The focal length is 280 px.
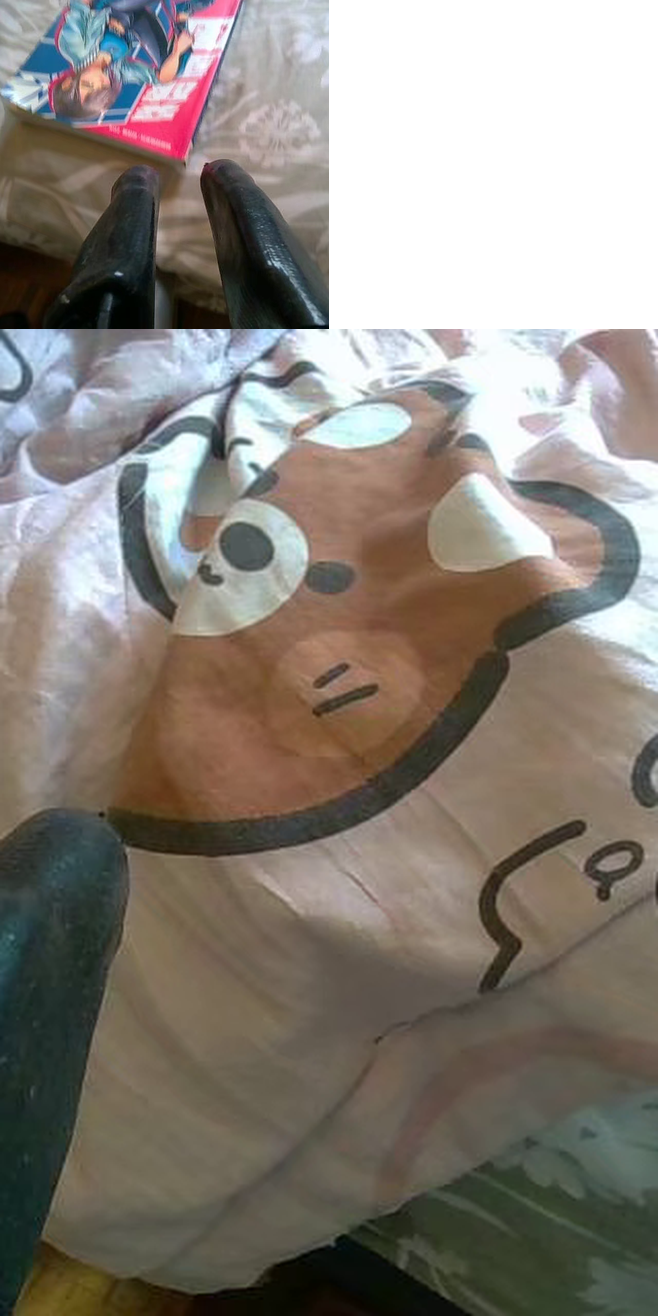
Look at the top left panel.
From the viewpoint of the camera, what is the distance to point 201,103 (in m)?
0.216

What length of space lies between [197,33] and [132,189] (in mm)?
214

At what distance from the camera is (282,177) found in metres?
0.199

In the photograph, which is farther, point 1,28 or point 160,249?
point 1,28

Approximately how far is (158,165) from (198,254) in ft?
0.239

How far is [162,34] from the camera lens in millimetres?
244

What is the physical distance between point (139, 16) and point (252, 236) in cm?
24.9

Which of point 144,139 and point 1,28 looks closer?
point 144,139

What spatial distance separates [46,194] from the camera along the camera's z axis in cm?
22.3

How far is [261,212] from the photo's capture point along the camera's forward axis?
6.2 centimetres

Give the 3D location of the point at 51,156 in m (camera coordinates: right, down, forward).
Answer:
(-0.090, -0.006, 0.222)

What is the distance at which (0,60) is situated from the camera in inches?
9.72

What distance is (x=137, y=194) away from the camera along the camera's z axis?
2.85 inches

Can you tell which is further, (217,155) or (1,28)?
(1,28)

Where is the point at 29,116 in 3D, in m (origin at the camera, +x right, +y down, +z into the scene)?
(-0.104, -0.038, 0.216)

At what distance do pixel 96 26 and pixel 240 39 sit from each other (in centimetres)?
13.2

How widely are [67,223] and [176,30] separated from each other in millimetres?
192

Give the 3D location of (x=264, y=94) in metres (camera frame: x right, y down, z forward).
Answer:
(0.085, -0.060, 0.226)

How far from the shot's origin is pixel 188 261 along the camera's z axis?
205 mm

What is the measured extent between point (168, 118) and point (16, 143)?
0.415 feet

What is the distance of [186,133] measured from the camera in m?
0.205
